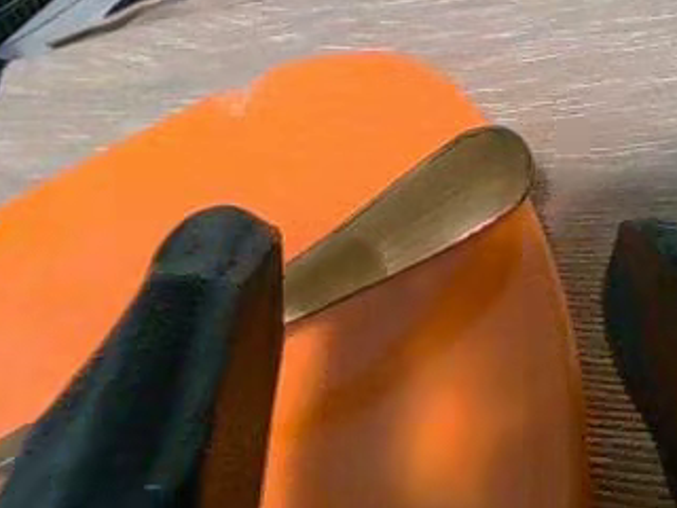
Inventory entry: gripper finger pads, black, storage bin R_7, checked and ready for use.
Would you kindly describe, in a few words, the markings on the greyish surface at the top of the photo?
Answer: Fine pale streaks
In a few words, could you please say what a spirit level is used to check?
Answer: Whether a surface is level
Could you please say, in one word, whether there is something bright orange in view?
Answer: Yes
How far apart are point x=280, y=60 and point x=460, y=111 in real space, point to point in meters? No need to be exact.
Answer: 0.10 m.
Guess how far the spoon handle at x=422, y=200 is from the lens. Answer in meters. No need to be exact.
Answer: 0.13 m.
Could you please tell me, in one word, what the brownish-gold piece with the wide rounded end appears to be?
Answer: Handle
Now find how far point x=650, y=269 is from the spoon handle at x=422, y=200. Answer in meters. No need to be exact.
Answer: 0.04 m.
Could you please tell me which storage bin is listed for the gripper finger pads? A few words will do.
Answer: Bin R_7
